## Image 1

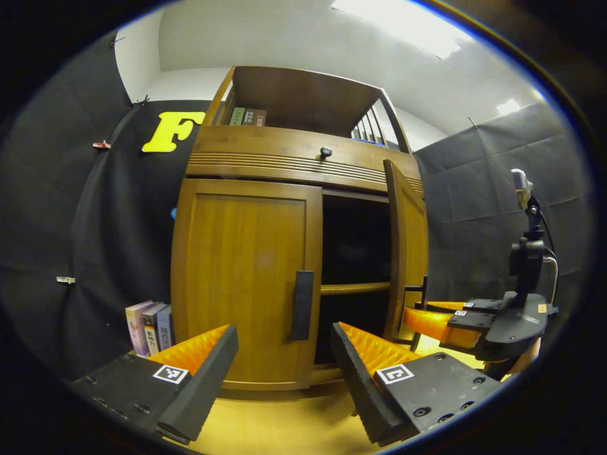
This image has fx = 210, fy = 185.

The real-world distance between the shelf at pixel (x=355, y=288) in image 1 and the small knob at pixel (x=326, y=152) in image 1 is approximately 0.333 meters.
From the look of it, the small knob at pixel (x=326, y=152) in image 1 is 0.409 meters from the camera.
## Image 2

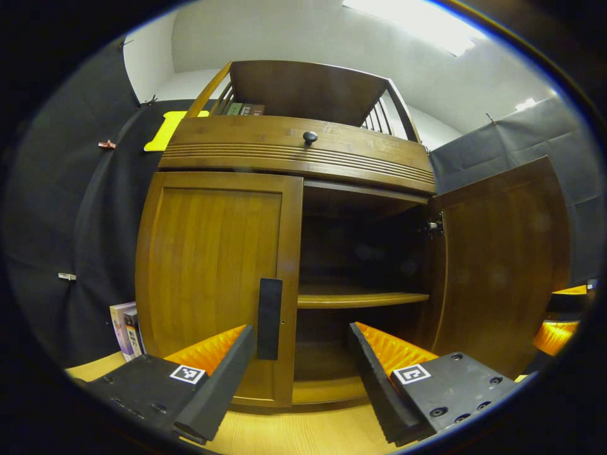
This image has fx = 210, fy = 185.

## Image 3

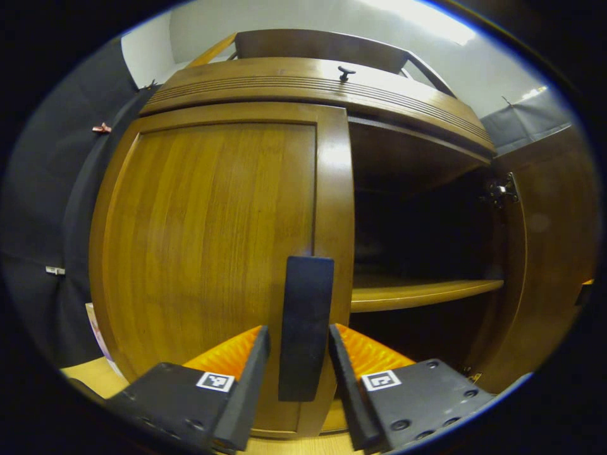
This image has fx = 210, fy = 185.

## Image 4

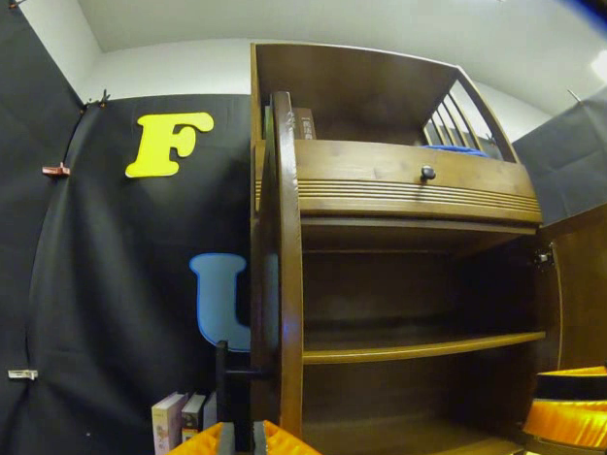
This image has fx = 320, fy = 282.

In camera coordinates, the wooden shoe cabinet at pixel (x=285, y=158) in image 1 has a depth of 0.408 meters.
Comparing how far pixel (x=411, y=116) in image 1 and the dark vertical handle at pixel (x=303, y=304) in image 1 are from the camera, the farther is pixel (x=411, y=116) in image 1.
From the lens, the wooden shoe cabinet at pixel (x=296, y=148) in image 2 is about 0.350 meters away.
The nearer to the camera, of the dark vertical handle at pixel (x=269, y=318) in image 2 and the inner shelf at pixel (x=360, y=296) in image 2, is the dark vertical handle.
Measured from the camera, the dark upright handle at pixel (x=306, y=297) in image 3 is 0.126 meters away.
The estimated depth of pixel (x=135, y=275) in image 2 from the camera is 0.251 meters.
